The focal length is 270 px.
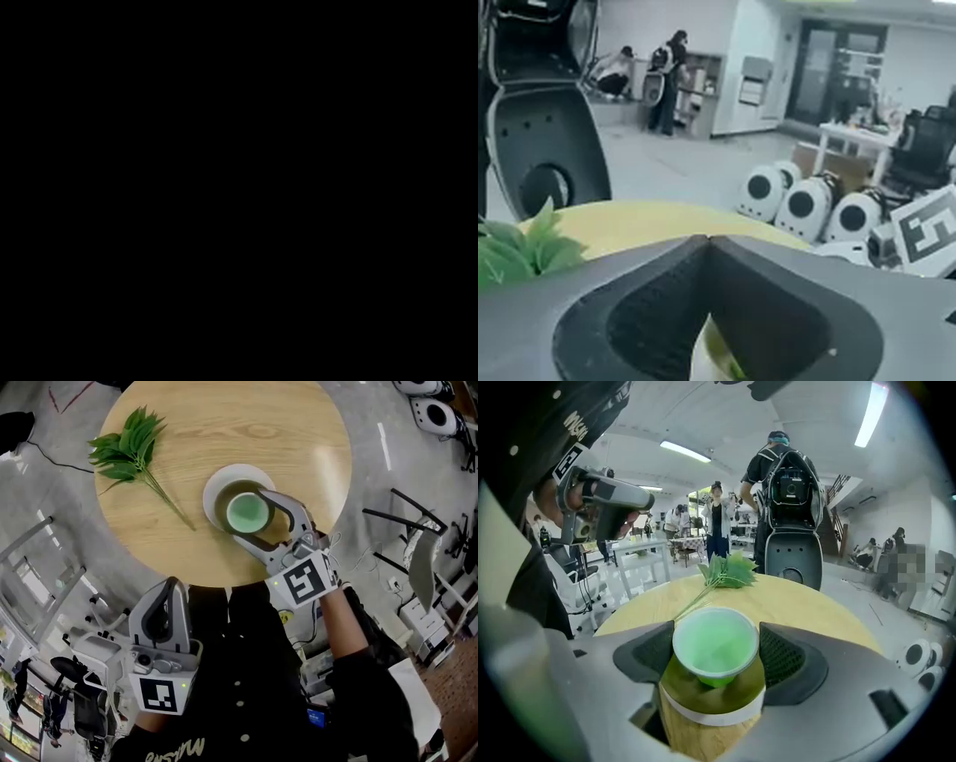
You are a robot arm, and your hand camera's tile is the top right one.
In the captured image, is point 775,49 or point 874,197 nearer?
point 874,197

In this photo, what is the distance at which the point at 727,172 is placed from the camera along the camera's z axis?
2.91 m

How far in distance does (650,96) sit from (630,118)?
59.1 centimetres

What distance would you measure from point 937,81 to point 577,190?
17.728ft

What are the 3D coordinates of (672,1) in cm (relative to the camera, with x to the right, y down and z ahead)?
(-76.0, -316.3, 374.9)

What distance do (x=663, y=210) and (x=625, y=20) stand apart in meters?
5.33

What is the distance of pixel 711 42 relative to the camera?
11.761 ft

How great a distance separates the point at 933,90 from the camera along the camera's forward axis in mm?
3756

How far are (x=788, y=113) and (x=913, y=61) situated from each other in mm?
2604

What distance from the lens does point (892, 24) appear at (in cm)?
377.2

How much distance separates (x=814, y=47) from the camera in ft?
15.36

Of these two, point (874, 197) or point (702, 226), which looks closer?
point (702, 226)

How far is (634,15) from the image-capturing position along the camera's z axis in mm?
4237

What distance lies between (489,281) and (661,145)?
3156mm

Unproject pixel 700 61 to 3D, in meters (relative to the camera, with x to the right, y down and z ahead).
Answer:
(-0.238, -1.943, 3.773)

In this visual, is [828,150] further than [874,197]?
Yes

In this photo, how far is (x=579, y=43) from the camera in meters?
0.58

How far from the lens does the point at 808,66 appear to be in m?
4.85

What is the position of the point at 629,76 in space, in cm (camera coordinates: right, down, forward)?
(-152.5, -190.7, 418.7)

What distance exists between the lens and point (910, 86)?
12.998ft

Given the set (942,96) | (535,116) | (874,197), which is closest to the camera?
(535,116)

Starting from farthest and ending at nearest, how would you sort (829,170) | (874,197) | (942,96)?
(942,96)
(829,170)
(874,197)

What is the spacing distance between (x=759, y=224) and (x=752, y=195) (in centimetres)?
147.4
